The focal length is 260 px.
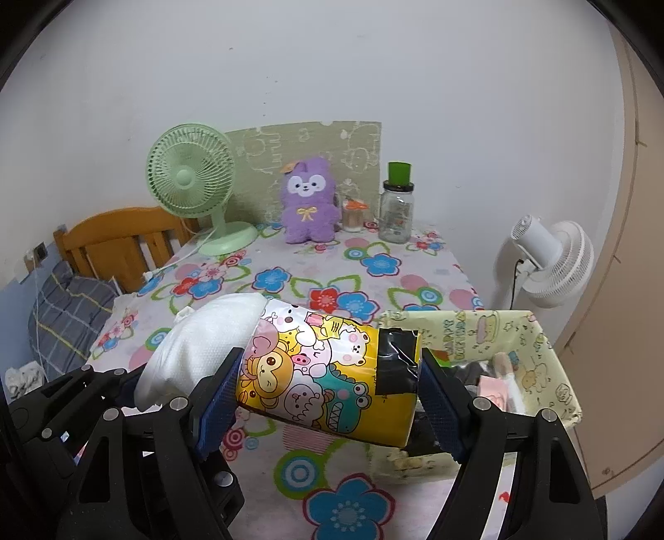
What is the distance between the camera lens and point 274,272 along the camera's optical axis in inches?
20.02

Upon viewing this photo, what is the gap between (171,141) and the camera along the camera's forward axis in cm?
38.9

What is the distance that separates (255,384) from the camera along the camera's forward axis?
0.096 metres

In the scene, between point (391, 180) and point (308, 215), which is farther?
point (308, 215)

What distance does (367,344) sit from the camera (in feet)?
0.346

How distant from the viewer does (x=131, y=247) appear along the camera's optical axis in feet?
2.463

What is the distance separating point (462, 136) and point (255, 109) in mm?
567

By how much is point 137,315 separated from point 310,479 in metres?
0.438

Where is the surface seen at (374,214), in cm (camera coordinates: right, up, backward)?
(12.7, 20.0, -70.6)

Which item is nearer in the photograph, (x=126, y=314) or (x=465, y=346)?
(x=465, y=346)

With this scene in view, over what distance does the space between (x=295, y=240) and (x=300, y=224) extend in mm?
44

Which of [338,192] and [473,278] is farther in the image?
[473,278]

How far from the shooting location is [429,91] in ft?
1.595

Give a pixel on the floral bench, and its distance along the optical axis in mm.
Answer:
[291, 266], 524 mm

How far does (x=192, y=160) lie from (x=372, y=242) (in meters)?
0.446

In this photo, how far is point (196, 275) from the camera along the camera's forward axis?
1.689 feet

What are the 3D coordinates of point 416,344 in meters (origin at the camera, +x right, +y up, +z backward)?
(0.037, -0.026, -0.104)

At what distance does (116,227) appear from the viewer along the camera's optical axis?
2.279 feet
